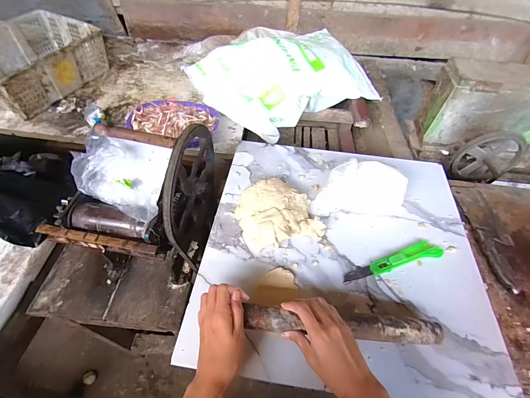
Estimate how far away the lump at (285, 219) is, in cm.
53.8
